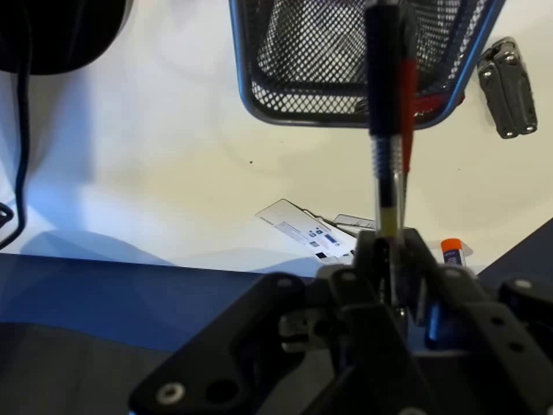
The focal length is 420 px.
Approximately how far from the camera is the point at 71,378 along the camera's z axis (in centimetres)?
46.2

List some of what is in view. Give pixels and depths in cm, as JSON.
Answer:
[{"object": "red pen", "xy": [407, 106], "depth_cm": 13.6}, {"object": "dark pen", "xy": [383, 87], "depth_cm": 13.4}]

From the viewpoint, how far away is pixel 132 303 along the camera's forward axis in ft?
2.086

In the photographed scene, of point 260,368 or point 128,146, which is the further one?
point 128,146

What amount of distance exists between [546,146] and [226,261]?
448 mm

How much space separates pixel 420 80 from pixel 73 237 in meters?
0.540

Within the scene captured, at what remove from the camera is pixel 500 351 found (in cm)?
8.3

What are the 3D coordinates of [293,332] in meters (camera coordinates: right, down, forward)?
(0.005, 0.033, 0.110)

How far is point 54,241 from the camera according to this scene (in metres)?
0.612

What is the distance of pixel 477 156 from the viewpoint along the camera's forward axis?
1.367ft

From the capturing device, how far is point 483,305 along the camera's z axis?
0.325 ft

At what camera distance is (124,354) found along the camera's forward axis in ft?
1.685

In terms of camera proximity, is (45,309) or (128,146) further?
(45,309)

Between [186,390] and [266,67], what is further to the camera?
[266,67]

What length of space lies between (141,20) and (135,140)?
13.7 centimetres

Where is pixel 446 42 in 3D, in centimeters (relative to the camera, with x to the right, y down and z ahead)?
(7.5, -7.2, 18.0)

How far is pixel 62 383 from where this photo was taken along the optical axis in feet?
1.491

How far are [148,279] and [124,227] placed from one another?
116 millimetres
